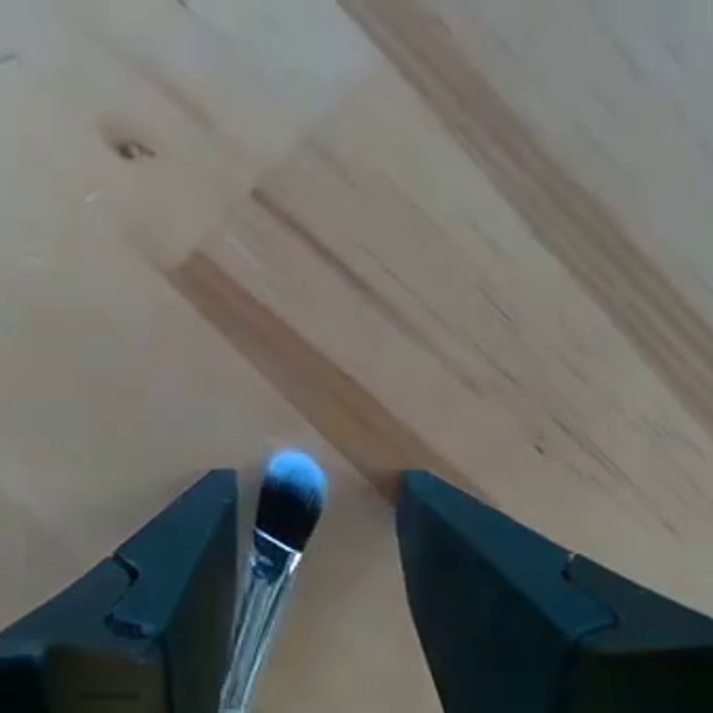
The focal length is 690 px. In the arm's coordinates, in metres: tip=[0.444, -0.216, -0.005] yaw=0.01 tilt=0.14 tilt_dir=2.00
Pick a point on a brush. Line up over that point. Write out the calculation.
Brush: pixel (290, 500)
Going straight down, the gripper lands at: (331, 494)
Gap right in the image ≈ -0.007 m
Gap up in the image ≈ 0.001 m
Image right, in the arm's axes = (cos(yaw), sin(yaw)) = (cos(0.01), sin(0.01)) = (1.000, 0.010)
Image up, in the arm's axes = (-sin(yaw), cos(yaw)) = (-0.010, 1.000)
Move = gap right × image right + gap up × image up = -0.007 × (1.000, 0.010) + 0.001 × (-0.010, 1.000) = (-0.007, 0.001) m
Goal = tip + move = (0.444, -0.216) + (-0.007, 0.001) = (0.437, -0.215) m
Length of the move = √((-0.007)² + 0.001²) = 0.007 m
Already lined up (within 0.02 m)? 0.007 < 0.02, so yes
